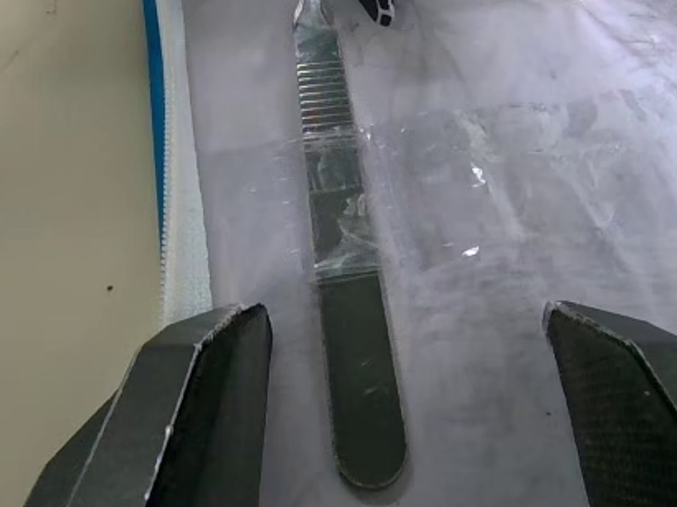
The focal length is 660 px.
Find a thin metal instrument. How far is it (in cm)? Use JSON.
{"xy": [362, 379], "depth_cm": 10.4}
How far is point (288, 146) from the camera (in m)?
0.124
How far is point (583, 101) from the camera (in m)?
0.134
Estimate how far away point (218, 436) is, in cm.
7.0
